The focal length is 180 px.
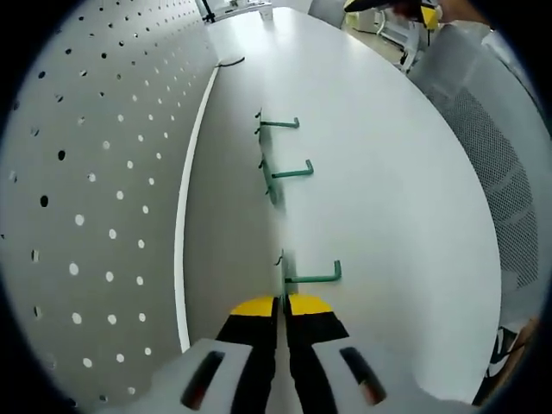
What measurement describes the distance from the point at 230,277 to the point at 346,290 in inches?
3.48

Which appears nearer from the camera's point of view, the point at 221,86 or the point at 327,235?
the point at 327,235

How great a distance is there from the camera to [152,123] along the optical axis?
116 mm

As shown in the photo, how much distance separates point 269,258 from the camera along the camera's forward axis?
135 mm

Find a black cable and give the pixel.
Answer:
(232, 64)

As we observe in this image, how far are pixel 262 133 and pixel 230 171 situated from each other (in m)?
0.054

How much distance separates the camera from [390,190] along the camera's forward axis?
13.8cm

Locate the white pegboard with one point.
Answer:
[86, 215]

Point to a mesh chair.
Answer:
(509,189)

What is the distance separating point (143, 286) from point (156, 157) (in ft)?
0.339

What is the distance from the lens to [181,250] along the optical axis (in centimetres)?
14.6

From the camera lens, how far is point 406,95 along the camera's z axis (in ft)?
0.598

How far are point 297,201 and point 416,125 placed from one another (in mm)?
185

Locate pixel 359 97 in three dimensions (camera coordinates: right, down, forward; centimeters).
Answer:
(10.4, -14.5, 18.5)

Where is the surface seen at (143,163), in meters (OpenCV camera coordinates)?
(-0.104, -0.036, 0.109)

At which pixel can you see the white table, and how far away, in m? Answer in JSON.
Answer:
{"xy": [389, 198], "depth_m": 0.136}

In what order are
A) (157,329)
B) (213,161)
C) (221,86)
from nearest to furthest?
(157,329) < (213,161) < (221,86)

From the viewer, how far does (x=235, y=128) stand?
0.190 meters

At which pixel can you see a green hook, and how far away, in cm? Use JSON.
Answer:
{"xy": [314, 279], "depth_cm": 12.4}

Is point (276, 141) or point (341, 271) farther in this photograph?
point (276, 141)

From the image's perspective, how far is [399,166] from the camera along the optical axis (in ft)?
0.475

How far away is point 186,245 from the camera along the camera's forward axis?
14.8 cm
